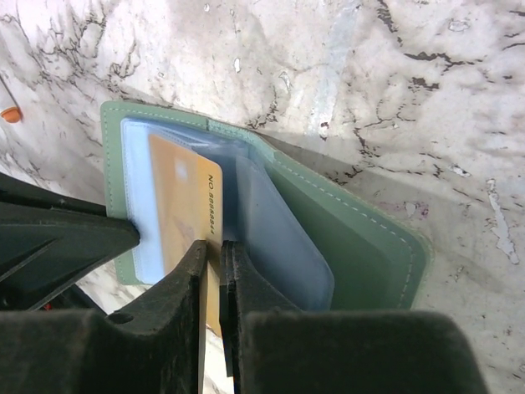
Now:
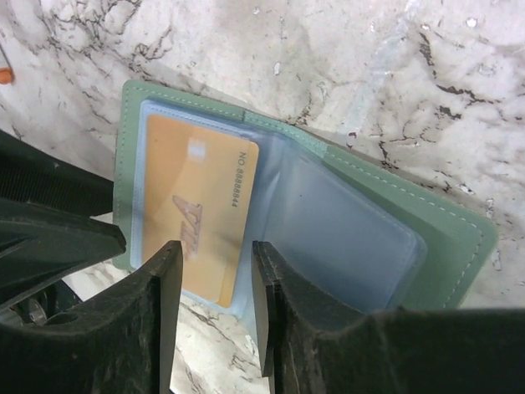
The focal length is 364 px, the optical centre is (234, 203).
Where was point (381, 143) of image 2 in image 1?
[356, 130]
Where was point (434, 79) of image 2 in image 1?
[400, 47]
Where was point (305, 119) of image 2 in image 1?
[274, 115]
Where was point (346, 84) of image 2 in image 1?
[308, 70]
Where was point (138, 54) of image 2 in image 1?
[113, 74]
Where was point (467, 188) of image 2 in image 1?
[461, 170]
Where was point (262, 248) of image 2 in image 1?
moved
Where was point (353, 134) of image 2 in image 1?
[325, 124]
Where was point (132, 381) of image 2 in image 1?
on the gripper
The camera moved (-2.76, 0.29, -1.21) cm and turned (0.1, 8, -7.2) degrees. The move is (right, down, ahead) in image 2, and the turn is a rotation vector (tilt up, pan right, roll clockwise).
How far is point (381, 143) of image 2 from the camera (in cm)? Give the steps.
In image 1: (356, 130)
Lens distortion: small
With the camera's turn undone = (356, 130) rotated by (-0.1, -8, 7.2) degrees = (309, 146)
Disparity in x = 309 - 381 = -72 px
Pixels from centre = 309 - 234 = 75 px
Depth = (focal length · move right - pixels from centre · move ahead) / disparity = (364 · (-2.76) - 75 · (-1.21)) / (-72) = (-1004.64 - (-90.75)) / (-72) = -913.89 / (-72) = 12.7 cm
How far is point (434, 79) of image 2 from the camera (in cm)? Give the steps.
In image 1: (400, 47)
Lens distortion: small
With the camera's turn undone = (400, 47) rotated by (-0.1, -8, 7.2) degrees = (359, 74)
Disparity in x = 359 - 434 = -75 px
Pixels from centre = 359 - 234 = 125 px
Depth = (focal length · move right - pixels from centre · move ahead) / disparity = (364 · (-2.76) - 125 · (-1.21)) / (-75) = (-1004.64 - (-151.25)) / (-75) = -853.39 / (-75) = 11.4 cm
